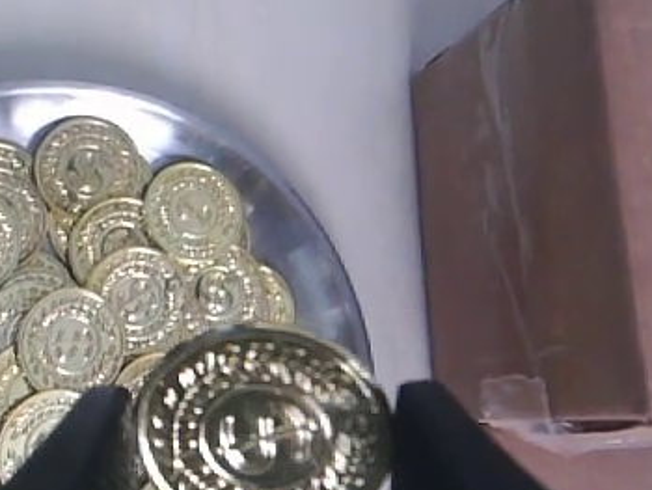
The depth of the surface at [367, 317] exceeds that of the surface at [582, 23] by 6 cm.
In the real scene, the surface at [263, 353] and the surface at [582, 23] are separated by 19 cm, point to point.
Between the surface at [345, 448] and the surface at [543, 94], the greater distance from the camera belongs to the surface at [543, 94].
